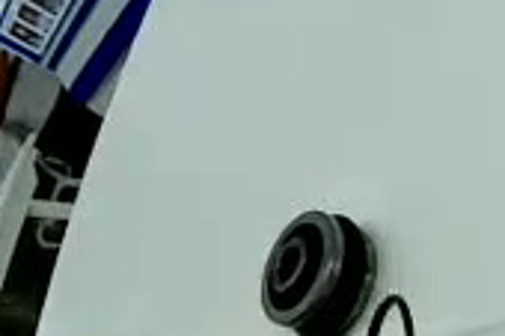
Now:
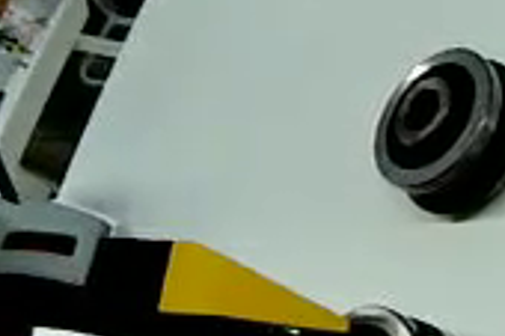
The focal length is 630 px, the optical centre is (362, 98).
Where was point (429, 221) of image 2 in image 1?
out of view
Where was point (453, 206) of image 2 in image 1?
[324, 333]
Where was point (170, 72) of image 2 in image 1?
[113, 238]
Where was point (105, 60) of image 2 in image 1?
[58, 224]
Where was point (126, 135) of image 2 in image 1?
[81, 298]
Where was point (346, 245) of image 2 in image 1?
out of view
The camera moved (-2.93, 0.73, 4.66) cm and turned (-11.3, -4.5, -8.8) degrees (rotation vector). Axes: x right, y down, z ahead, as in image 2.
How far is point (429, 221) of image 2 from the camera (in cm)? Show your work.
Same point in image 1: out of view, so can't triangulate
Depth ≈ 17.4 cm
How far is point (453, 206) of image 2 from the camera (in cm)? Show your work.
Same point in image 1: (324, 333)
Lens distortion: too large to triangulate
Depth ≈ 16.1 cm
